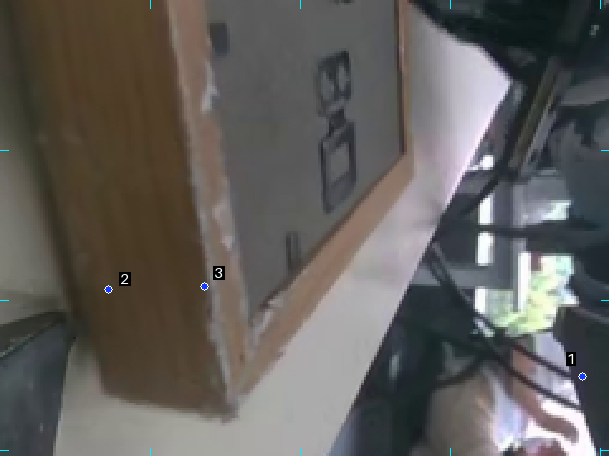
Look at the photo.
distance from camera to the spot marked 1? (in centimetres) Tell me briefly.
Around 10.1 centimeters.
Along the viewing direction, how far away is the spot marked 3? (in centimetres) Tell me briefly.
Close to 8.9 centimeters.
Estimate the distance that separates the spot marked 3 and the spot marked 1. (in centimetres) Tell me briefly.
approx 5.4 centimeters
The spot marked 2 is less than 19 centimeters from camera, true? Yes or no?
Yes
